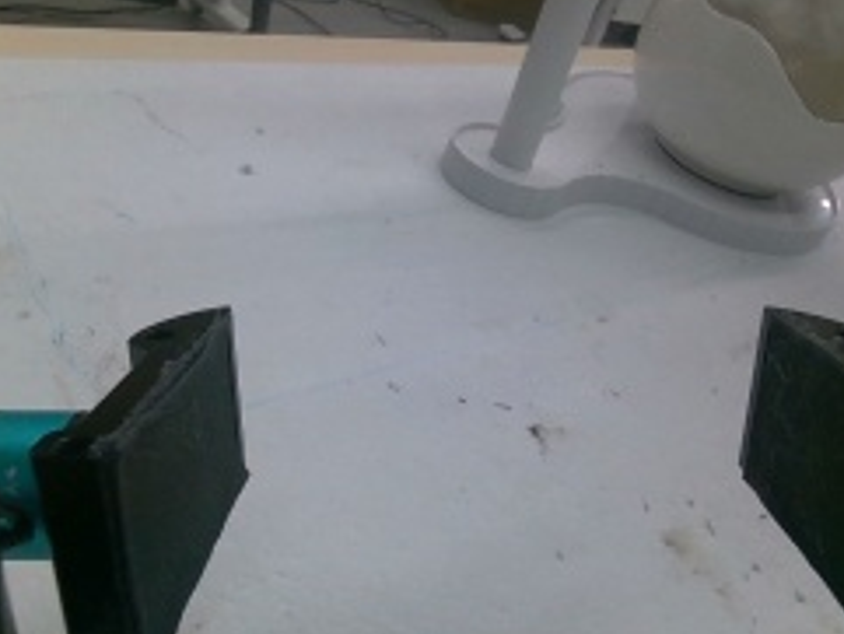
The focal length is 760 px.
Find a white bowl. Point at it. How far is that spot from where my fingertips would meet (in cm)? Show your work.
Where the fingertips would meet: at (492, 400), depth ~ 11.4 cm
White bowl: at (740, 131), depth ~ 35.4 cm
Forward = object depth - fingertip depth = 35.4 - 11.4 = 24.0 cm
Right of the fingertips ~ 13.6 cm
Down from the fingertips ~ -11.0 cm
Distance = sqrt(forward**2 + right**2 + down**2) = sqrt(24.0**2 + 13.6**2 + (-11.0)**2) = 29.7 cm
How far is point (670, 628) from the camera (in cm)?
19.7
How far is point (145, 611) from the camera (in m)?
0.074
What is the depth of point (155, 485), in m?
0.077
